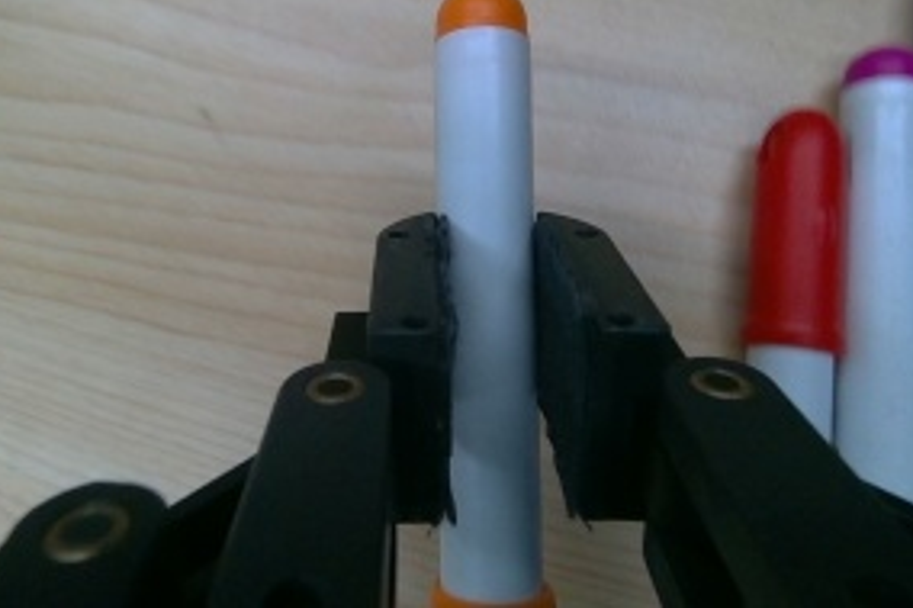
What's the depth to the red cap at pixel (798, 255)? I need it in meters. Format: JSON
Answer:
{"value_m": 0.127}
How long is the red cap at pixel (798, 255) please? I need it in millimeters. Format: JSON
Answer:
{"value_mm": 45}
